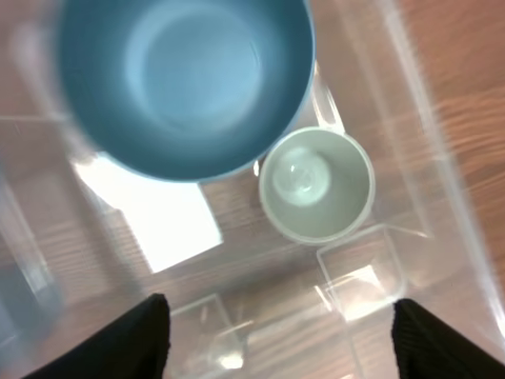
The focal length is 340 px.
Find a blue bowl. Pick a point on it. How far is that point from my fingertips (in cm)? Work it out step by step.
Where the fingertips would meet: at (281, 311), depth ≈ 9.5 cm
Blue bowl: at (185, 72), depth ≈ 28.5 cm
Forward = object depth - fingertip depth = 28.5 - 9.5 = 19.0 cm
Right of the fingertips ≈ -8.2 cm
Down from the fingertips ≈ -13.3 cm
Distance = √(forward² + right² + down²) = √(19.0² + (-8.2)² + (-13.3)²) = 24.6 cm
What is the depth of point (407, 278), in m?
0.330
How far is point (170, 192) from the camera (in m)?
0.312
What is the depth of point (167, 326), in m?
0.099
